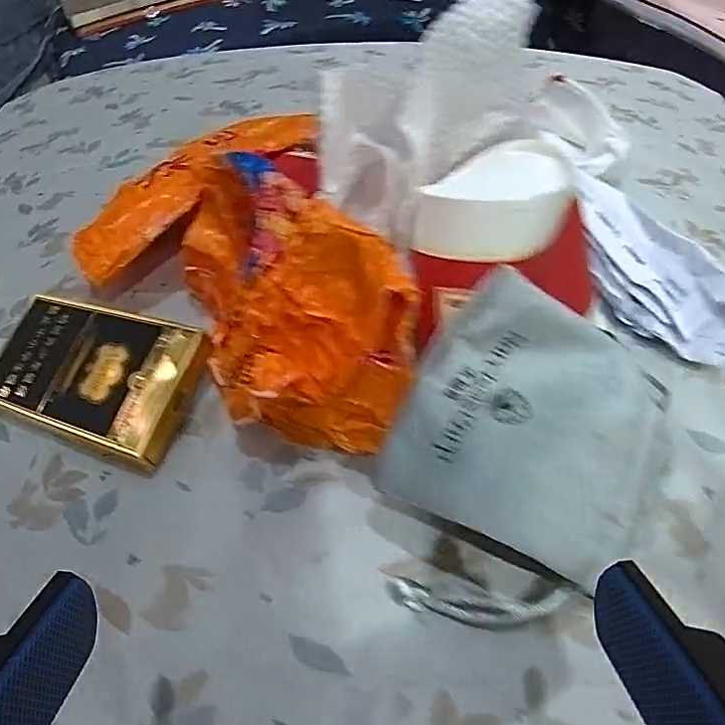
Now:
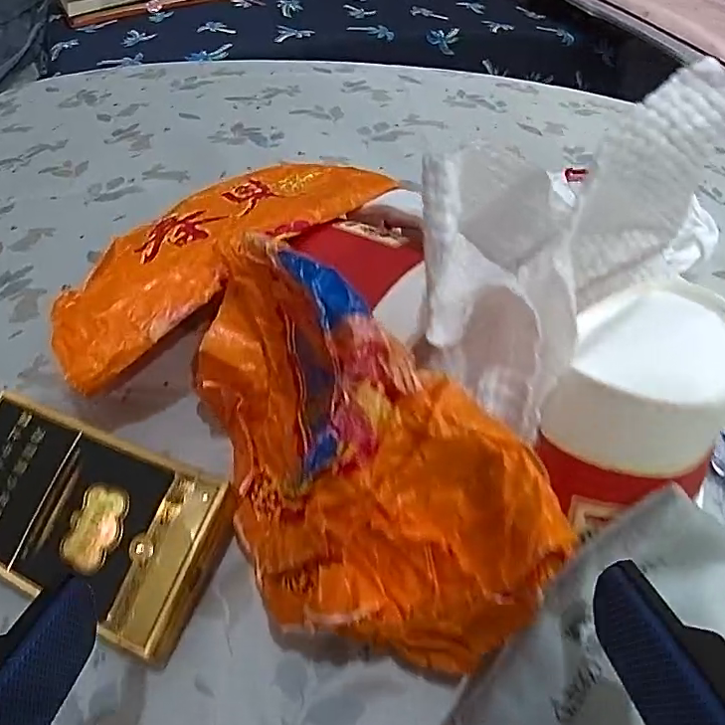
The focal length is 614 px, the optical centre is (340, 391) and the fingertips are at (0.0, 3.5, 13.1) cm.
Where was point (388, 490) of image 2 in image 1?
[295, 284]
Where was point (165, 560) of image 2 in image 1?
[155, 388]
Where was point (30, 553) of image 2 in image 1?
[55, 398]
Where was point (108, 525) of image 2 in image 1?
[114, 369]
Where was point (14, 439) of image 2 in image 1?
[45, 323]
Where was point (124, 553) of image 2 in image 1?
[124, 385]
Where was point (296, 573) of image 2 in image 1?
[242, 365]
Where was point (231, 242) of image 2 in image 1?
[201, 161]
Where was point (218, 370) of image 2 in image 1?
[197, 258]
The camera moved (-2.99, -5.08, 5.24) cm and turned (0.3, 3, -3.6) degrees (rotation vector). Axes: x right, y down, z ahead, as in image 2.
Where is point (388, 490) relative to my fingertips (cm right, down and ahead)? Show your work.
In image 1: (295, 284)
Lens distortion: small
With the camera's turn undone = (295, 284) rotated by (-0.3, -3, 3.6) degrees = (269, 283)
Shift in y = 283 - 490 = -207 px
Pixels from centre = 283 - 391 = -108 px
Depth = (focal length · move down - pixels from centre · move ahead) / shift = (614 · (-5.08) - (-108) · 5.24) / (-207) = (-3119.12 - (-565.92)) / (-207) = -2553.2 / (-207) = 12.3 cm
Right of the camera = (x - centre x) · depth / focal length = (388 - 340) · 12.3 / 614 = 1.0 cm
Down from the camera = (y - centre y) · depth / focal length = (490 - 391) · 12.3 / 614 = 2.0 cm
Offset = (right, down, depth) - fingertips = (1.0, 2.0, 12.3) - (0.0, 3.5, 13.1) = (1.0, -1.5, -0.8) cm
Between the fingers? maybe
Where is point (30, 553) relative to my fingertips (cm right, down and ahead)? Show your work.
In image 1: (55, 398)
Lens distortion: too large to triangulate
Estimated depth ≈ 15.9 cm
Right of the camera ≈ -9.1 cm
Down from the camera ≈ 4.7 cm
Offset = (right, down, depth) - fingertips = (-9.1, 4.7, 15.9) - (0.0, 3.5, 13.1) = (-9.1, 1.2, 2.8) cm
Between the fingers? no
